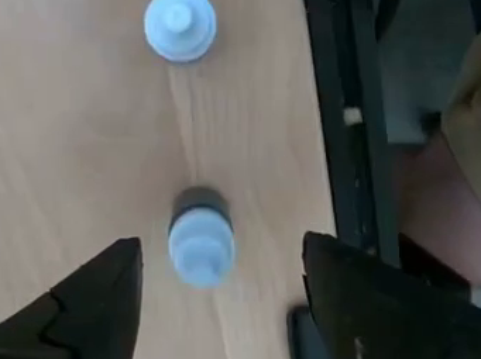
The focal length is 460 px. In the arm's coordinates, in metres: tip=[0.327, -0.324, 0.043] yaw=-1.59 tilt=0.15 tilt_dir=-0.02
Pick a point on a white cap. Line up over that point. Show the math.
White cap: pixel (199, 240)
Where the gripper would land: (218, 242)
Error right in the image ~ -0.004 m
Error up in the image ~ 0.001 m
Image right, in the arm's axes = (cos(yaw), sin(yaw)) = (cos(-1.59), sin(-1.59)) = (-0.019, -1.000)
Image up, in the arm's axes = (-sin(yaw), cos(yaw)) = (1.000, -0.019)
Move = error right * image right + error up * image up = -0.004 * (-0.019, -1.000) + 0.001 * (1.000, -0.019) = (0.001, 0.004) m
Goal = tip + move = (0.327, -0.324) + (0.001, 0.004) = (0.328, -0.320) m
Distance to move = sqrt(0.001**2 + 0.004**2) = 0.004 m
Already lined up (within 0.02 m)? 0.004 < 0.02, so yes
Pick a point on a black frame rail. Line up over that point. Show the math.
Black frame rail: pixel (330, 76)
Where the gripper would land: (218, 242)
Error right in the image ~ 0.036 m
Error up in the image ~ 0.040 m
Image right, in the arm's axes = (cos(yaw), sin(yaw)) = (cos(-1.59), sin(-1.59)) = (-0.019, -1.000)
Image up, in the arm's axes = (-sin(yaw), cos(yaw)) = (1.000, -0.019)
Move = error right * image right + error up * image up = 0.036 * (-0.019, -1.000) + 0.040 * (1.000, -0.019) = (0.039, -0.037) m
Goal = tip + move = (0.327, -0.324) + (0.039, -0.037) = (0.366, -0.361) m
Distance to move = sqrt(0.039**2 + (-0.037)**2) = 0.054 m
Already lined up (within 0.02 m)? 0.054 >= 0.02, so no
